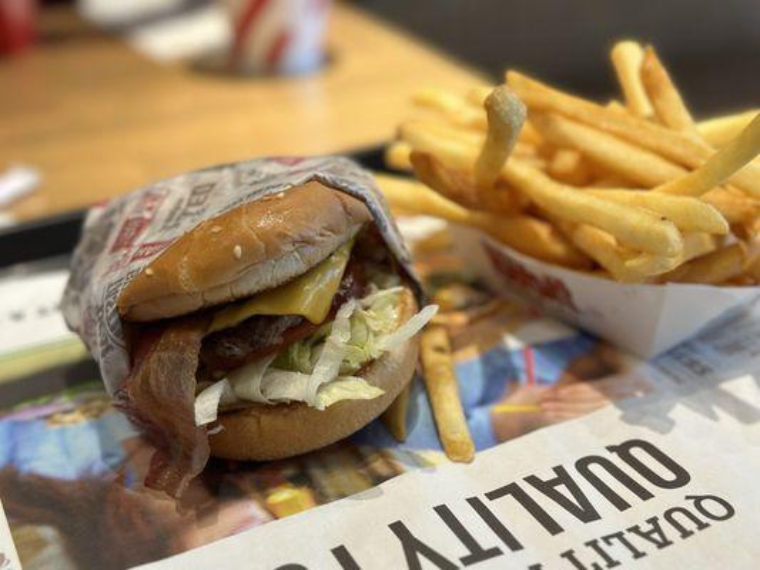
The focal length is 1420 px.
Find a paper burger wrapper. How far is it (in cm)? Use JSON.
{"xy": [176, 217], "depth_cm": 51.4}
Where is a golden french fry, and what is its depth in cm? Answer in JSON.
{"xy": [492, 224], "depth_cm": 56.5}
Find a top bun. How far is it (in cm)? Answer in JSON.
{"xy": [245, 251], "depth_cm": 47.1}
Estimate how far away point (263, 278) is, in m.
0.477
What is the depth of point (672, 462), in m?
0.490
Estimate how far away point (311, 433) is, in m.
0.491
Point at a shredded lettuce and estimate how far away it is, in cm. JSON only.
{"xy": [324, 358], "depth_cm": 48.8}
